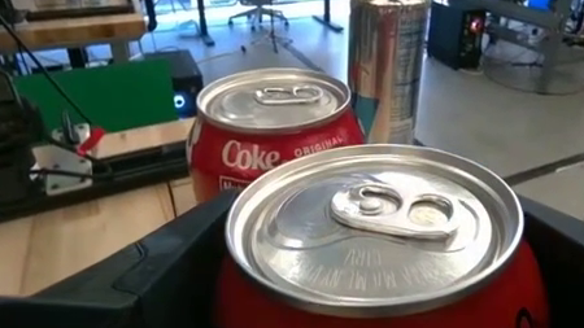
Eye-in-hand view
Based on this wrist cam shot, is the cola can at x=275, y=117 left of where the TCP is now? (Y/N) Y
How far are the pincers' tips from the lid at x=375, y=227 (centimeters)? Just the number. 3.1
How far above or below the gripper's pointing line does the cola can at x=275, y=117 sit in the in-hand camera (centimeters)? up by 1.4
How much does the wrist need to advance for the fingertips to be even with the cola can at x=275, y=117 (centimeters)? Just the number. 3.8
